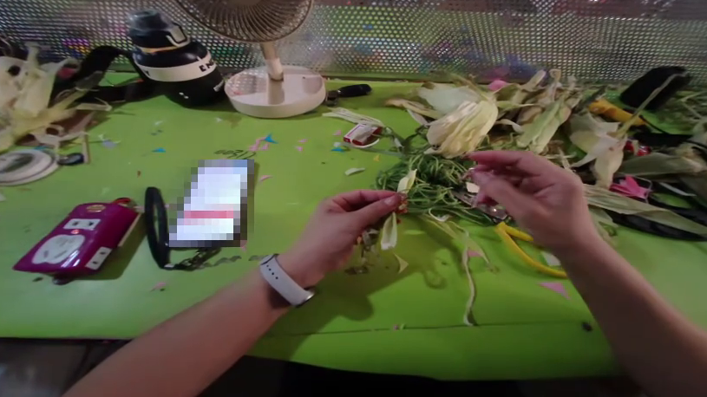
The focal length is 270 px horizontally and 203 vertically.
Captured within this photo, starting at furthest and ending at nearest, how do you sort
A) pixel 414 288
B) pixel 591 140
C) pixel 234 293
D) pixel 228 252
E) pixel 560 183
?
pixel 591 140, pixel 228 252, pixel 414 288, pixel 234 293, pixel 560 183

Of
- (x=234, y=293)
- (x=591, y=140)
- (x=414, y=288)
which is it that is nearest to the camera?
(x=234, y=293)

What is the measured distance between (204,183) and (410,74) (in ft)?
1.70

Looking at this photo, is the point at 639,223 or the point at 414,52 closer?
the point at 639,223

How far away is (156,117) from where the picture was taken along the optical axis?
19.41 inches

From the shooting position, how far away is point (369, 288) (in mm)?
321

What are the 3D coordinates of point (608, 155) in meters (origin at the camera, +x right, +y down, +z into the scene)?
(0.396, -0.088, 0.389)

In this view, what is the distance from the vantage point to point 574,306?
30.3 centimetres

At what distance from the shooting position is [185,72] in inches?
17.20

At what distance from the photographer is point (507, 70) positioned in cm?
58.7

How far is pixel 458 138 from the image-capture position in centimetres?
36.4

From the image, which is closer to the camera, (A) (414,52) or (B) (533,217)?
(B) (533,217)

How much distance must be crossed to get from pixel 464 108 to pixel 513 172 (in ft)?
0.64

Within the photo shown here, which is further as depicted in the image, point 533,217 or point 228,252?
point 228,252

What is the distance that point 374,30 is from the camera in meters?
0.64

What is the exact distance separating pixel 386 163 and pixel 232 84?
0.38m

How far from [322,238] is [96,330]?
0.897ft

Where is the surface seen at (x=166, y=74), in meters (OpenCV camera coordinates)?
(-0.309, -0.274, 0.431)

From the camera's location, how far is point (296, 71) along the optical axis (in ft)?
1.75

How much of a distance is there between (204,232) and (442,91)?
46.7 centimetres

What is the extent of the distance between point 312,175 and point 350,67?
39.8 cm

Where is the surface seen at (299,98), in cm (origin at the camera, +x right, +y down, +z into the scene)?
(-10.0, -24.6, 47.5)

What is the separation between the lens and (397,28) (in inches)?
25.40
